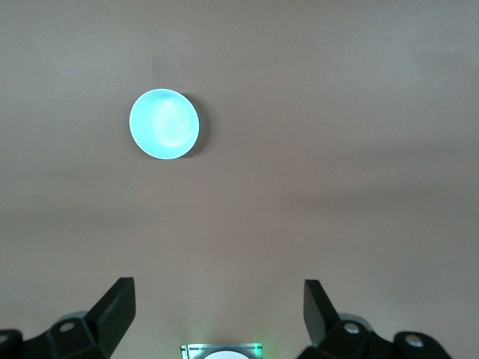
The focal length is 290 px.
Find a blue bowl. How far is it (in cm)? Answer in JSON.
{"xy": [164, 124], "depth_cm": 53.5}
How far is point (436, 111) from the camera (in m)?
0.525
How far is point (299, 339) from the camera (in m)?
0.681
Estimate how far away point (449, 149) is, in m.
0.545
